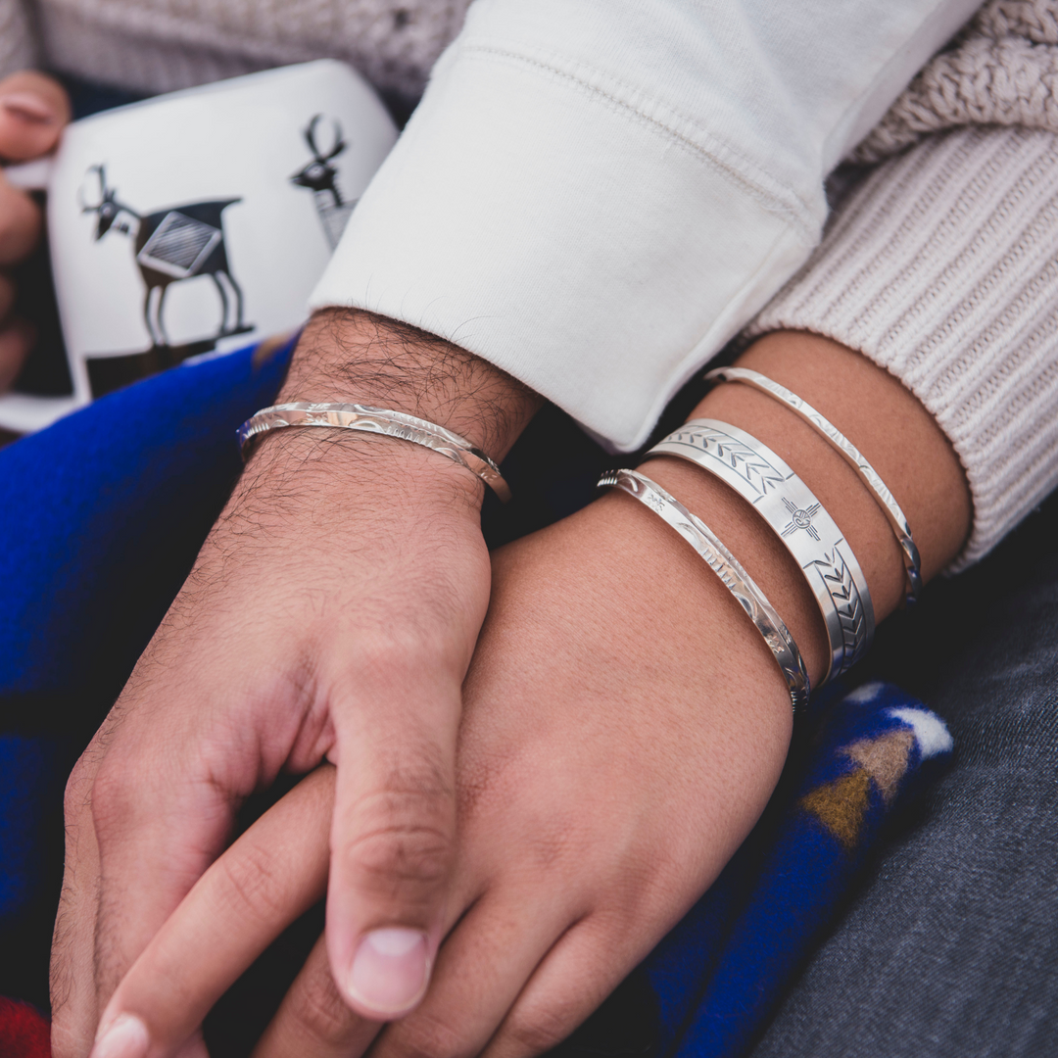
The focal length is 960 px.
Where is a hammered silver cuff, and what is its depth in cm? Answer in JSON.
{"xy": [378, 426], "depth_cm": 22.2}
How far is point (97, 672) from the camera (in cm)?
23.0
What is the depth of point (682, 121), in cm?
21.4
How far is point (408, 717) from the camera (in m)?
0.18
